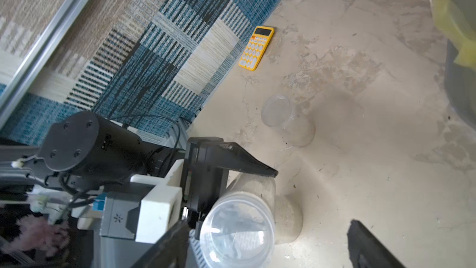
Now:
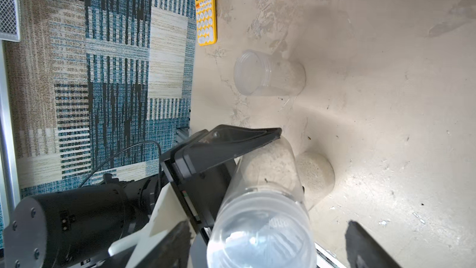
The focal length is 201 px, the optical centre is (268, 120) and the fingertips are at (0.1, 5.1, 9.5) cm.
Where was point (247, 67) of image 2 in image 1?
[276, 105]
